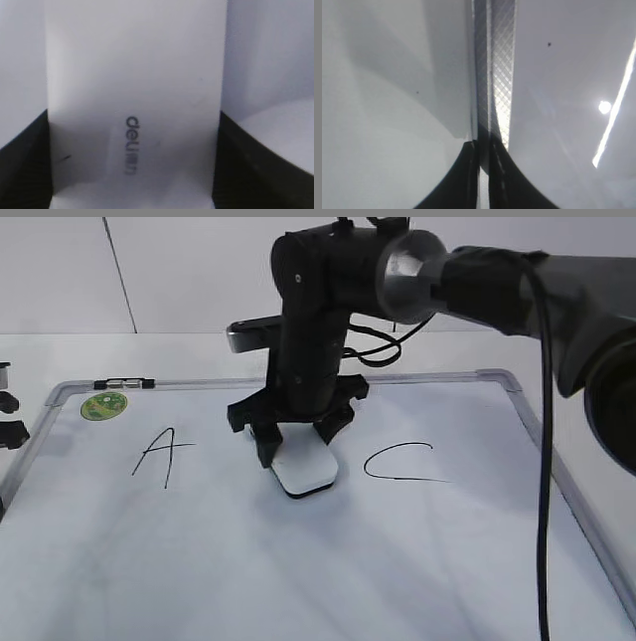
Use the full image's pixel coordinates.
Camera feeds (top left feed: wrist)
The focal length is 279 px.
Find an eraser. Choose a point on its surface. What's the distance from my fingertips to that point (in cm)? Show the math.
Where the fingertips would meet: pixel (131, 125), depth ≈ 12.1 cm
Eraser: pixel (136, 55), depth ≈ 9.5 cm
Ahead = object depth − fingertip depth = 9.5 − 12.1 = -2.6 cm
Right of the fingertips ≈ 0.2 cm
Down from the fingertips ≈ -2.9 cm
Total distance = √(ahead² + right² + down²) = √((-2.6)² + 0.2² + (-2.9)²) = 3.9 cm
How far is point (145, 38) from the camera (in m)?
0.094
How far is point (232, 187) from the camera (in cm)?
8.7
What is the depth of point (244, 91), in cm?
12.0
